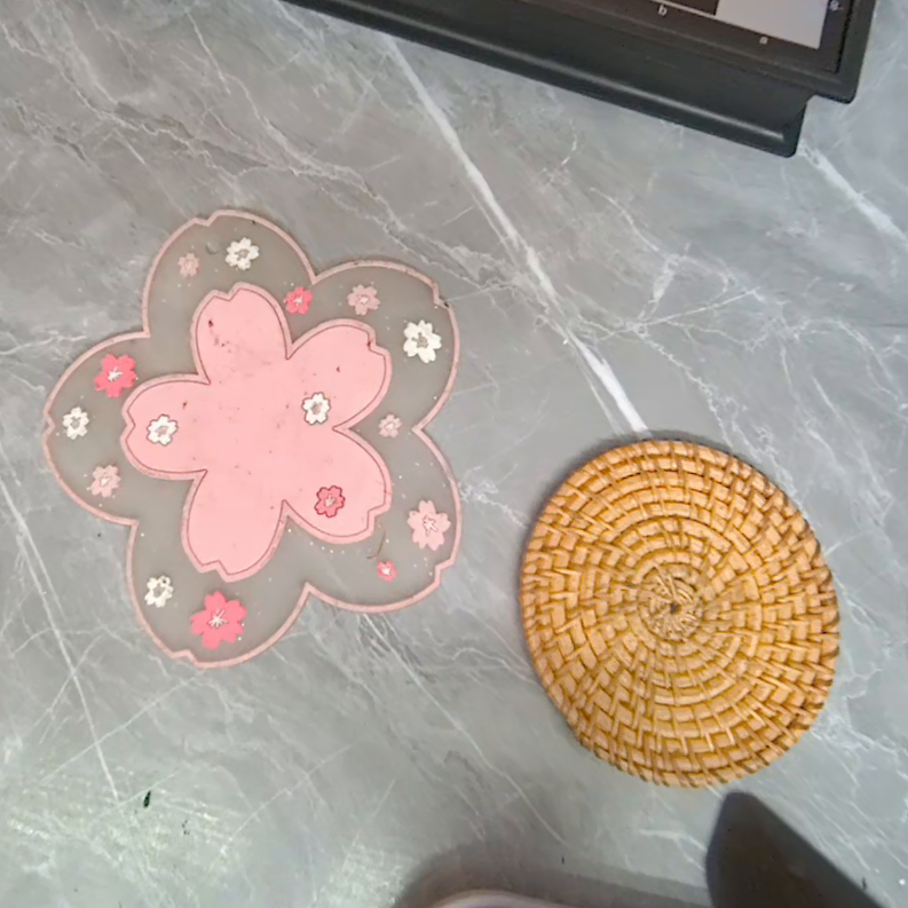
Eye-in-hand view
> will need to grip the flower coaster at (230,427), how wide is it
No need to be exact.
15 centimetres
> For this image, determine the depth of the flower coaster at (230,427). No need to be exact.
28 centimetres
